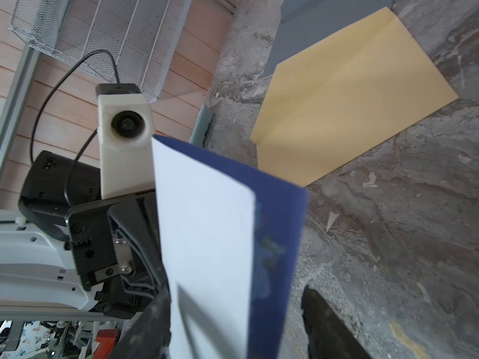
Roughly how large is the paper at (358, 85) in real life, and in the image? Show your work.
Actual size ≈ 22.3 cm
Edge pixels: (257, 145), (422, 49)
Size in the image = √((422 - 257)² + (145 - 49)²) = 191 px
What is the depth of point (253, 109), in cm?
42.2
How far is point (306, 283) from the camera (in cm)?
22.6
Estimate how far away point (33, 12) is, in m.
0.52
